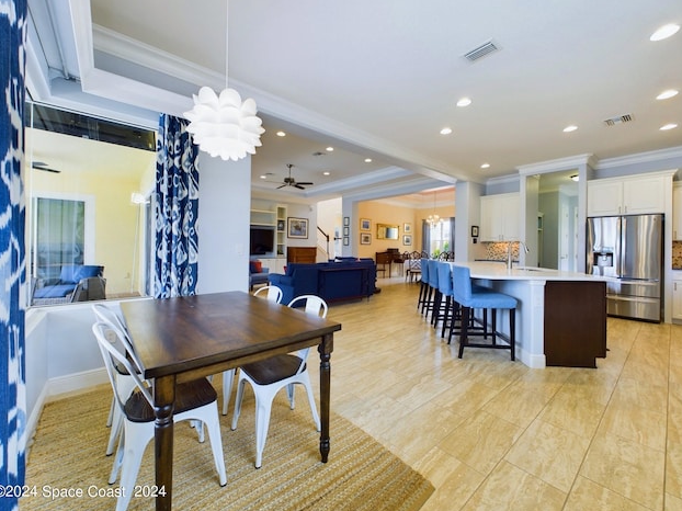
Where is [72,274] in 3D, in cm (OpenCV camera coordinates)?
(-249, 18, 276)

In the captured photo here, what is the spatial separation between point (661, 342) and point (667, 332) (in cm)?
70

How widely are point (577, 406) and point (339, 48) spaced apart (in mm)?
3448

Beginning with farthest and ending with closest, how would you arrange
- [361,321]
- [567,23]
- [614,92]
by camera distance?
[361,321] → [614,92] → [567,23]

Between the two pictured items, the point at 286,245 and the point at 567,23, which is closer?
the point at 567,23

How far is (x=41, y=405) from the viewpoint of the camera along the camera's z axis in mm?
2167

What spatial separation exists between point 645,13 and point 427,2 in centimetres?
156

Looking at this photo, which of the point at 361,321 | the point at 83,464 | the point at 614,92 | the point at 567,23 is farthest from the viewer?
the point at 361,321

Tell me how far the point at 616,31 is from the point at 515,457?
10.3ft

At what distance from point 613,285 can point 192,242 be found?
253 inches

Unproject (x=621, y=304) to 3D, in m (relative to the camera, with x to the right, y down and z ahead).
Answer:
(4.69, 0.82, 4.89)

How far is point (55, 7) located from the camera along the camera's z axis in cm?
168

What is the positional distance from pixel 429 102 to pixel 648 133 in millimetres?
3426

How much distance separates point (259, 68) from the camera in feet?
9.03

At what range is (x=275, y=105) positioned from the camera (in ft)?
10.8

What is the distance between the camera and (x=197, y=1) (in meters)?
2.02

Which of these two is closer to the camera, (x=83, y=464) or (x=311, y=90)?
(x=83, y=464)

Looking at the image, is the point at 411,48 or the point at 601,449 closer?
the point at 601,449

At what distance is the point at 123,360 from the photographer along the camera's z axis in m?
1.25

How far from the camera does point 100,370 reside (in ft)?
8.52

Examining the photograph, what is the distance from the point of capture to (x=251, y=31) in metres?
2.28

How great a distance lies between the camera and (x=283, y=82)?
298 cm

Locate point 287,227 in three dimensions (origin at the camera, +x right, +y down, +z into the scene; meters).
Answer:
(-1.78, -0.94, 9.89)
